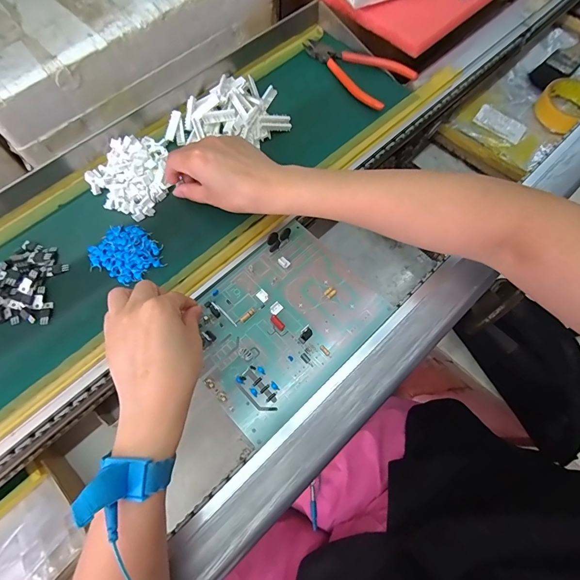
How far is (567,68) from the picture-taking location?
0.562 m

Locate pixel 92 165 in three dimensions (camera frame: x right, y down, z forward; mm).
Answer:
(-221, -140, 399)

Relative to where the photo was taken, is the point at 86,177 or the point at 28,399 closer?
the point at 28,399

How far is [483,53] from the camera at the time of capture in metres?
0.506

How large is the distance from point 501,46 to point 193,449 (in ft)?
2.176

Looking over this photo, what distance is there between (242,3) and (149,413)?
529 millimetres

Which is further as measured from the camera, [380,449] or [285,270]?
[380,449]

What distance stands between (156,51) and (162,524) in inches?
20.11

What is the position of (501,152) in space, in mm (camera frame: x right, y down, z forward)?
(313, -204, 527)

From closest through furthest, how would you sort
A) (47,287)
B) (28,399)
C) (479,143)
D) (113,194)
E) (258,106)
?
(28,399) < (47,287) < (113,194) < (258,106) < (479,143)

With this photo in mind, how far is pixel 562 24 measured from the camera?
603mm

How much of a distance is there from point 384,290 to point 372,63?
0.294 meters

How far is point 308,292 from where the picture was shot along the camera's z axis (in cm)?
36.7

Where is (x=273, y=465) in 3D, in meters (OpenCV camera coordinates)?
(-0.014, 0.146, 0.297)

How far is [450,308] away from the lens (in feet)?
1.140

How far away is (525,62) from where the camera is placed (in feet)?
1.906

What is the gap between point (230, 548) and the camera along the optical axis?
27.6 cm

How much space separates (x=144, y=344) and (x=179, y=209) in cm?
18.4

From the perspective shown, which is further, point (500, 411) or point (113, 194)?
point (500, 411)

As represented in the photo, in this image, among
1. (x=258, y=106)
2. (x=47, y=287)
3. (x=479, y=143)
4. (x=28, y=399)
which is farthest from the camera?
(x=479, y=143)

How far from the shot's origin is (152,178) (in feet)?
1.269

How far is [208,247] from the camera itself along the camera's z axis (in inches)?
14.69

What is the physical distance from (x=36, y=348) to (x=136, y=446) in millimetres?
173
